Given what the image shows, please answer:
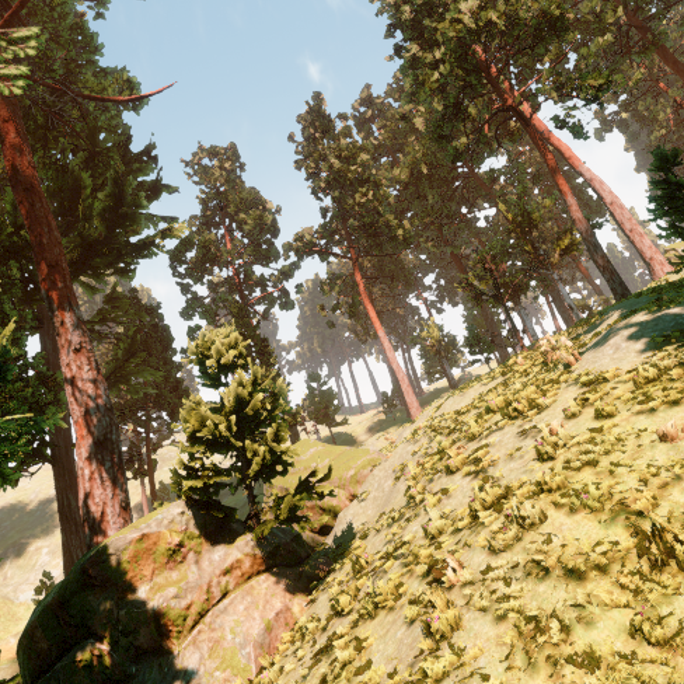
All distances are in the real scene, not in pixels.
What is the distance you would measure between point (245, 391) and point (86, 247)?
66.4 ft

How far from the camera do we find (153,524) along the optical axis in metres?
12.2

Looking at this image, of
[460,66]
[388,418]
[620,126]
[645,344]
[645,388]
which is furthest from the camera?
[620,126]

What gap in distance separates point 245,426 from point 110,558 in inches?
193

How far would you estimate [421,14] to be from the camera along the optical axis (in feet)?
77.8

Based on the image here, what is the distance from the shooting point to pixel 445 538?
9.09 m

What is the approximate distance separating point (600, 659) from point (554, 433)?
16.6 feet

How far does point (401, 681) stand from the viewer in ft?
20.3

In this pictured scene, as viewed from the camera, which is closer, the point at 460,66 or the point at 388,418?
the point at 460,66

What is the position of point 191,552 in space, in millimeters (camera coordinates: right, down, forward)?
(-4120, 5641, 12236)

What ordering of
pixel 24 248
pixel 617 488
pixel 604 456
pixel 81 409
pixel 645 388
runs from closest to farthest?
pixel 617 488 → pixel 604 456 → pixel 645 388 → pixel 81 409 → pixel 24 248

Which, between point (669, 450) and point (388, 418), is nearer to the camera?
point (669, 450)

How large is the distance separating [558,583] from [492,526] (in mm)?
1284

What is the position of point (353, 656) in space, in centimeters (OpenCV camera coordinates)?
(14, 510, 778)

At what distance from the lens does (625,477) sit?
7270mm

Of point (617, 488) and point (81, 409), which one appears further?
point (81, 409)

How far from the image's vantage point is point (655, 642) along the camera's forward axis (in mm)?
5031

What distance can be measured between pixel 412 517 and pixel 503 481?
263 cm

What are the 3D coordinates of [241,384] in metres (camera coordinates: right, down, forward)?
(-3.10, 1.26, 13.57)

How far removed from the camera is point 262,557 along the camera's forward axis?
41.9ft

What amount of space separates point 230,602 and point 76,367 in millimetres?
9885

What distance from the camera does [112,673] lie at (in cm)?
1074

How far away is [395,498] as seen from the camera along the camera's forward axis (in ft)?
45.9
